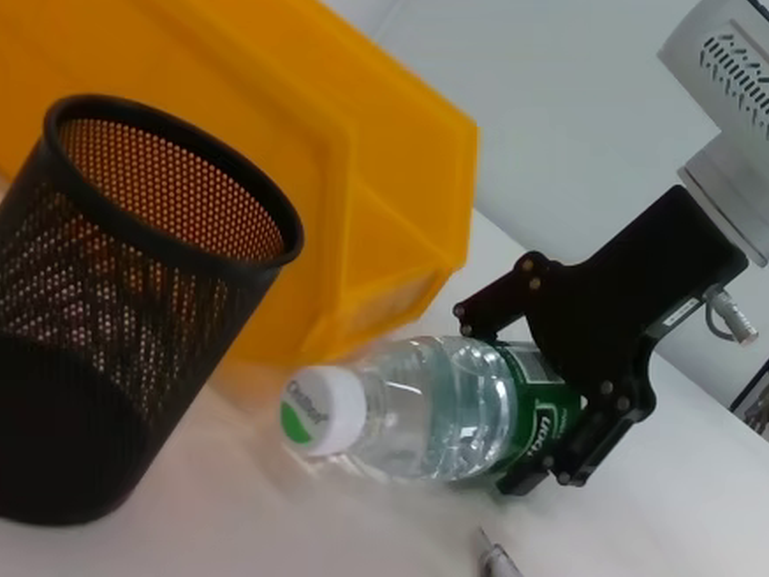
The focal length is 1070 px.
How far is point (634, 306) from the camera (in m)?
0.468
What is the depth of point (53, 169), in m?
0.287
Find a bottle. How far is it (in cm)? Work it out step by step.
Pixel: (432, 409)
Edges: (425, 481), (436, 337)
Span in pixels = sqrt((436 - 425)**2 + (481 - 337)**2) = 144 px
True span ~ 5.7 cm
Distance from the camera = focal length * true span / span in pixels = 1070 * 5.7 / 144 = 42.4 cm
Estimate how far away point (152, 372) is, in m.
0.309
